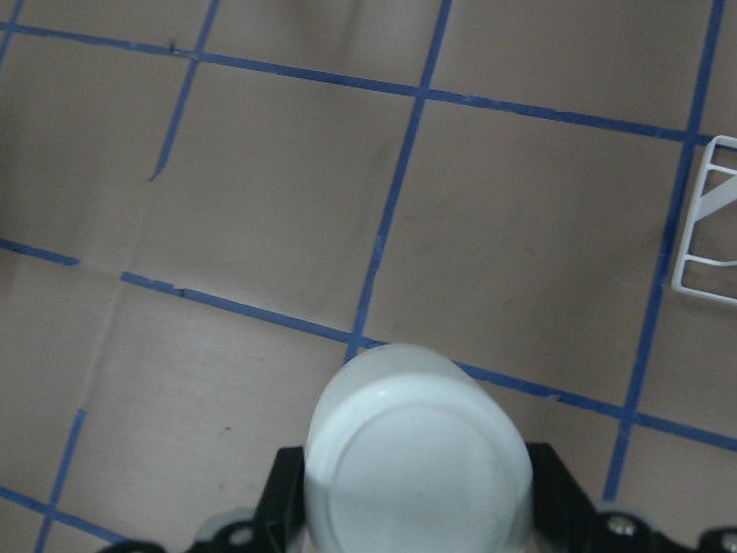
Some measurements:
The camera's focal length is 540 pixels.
**Locate a rack with one point.**
(708,231)

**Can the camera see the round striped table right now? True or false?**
False.

